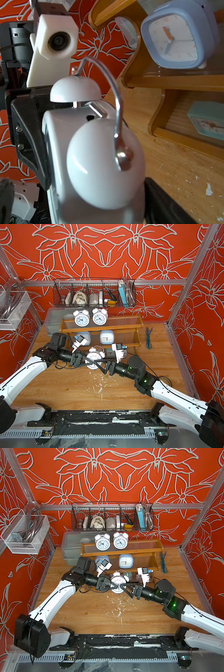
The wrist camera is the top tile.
Operator: The teal cube at (215, 122) is how far from the camera?
Robot: 306 mm
Operator: does the spot at (173, 151) sit closer to the lens than the spot at (205, 36) does
Robot: no
Operator: Hey, which is nearer the camera, the spot at (84, 49) or the spot at (143, 78)?
Robot: the spot at (143, 78)
Operator: Estimate the depth separation of the spot at (168, 164) relative to the spot at (41, 59).
Robot: 242 mm
